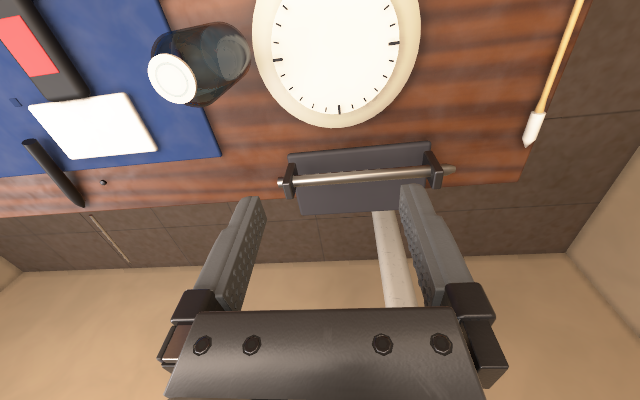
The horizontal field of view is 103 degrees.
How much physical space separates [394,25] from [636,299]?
1791mm

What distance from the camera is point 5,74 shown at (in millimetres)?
352

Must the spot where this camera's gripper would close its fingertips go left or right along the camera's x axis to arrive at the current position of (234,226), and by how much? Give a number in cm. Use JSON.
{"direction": "left", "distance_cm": 4.2}

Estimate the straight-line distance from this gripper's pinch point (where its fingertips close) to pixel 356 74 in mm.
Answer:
234

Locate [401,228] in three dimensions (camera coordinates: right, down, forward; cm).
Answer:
(49.0, 17.1, 154.1)

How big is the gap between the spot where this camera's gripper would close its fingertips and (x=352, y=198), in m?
0.319

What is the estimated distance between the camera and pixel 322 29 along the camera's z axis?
0.916ft

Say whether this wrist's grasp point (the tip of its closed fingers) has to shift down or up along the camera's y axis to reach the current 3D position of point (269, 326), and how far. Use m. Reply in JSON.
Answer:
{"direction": "down", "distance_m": 0.031}

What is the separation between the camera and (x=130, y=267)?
1974 millimetres

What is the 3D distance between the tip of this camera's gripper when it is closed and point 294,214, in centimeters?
140.5

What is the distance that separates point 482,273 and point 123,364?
83.62 inches

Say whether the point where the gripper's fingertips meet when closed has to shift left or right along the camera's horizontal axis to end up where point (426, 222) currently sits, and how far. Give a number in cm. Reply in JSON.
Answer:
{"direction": "right", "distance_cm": 3.6}

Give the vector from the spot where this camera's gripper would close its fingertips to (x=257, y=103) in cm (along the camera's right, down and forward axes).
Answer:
(-9.3, -13.8, 23.4)

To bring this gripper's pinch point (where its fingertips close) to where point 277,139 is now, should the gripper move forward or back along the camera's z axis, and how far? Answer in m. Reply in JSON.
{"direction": "forward", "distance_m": 0.266}

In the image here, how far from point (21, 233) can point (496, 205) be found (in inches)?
121.32

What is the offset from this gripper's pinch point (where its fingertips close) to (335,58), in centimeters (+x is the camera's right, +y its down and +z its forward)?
(1.3, -16.5, 16.6)

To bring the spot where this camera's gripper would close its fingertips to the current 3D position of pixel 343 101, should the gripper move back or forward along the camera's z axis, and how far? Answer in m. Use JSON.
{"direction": "forward", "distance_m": 0.195}

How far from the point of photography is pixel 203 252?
1803 millimetres

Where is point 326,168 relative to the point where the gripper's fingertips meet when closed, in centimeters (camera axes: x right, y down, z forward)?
(0.6, -5.2, 28.0)

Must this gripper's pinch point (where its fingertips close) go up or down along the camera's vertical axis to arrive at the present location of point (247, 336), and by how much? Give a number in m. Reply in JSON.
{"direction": "down", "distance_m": 0.033}
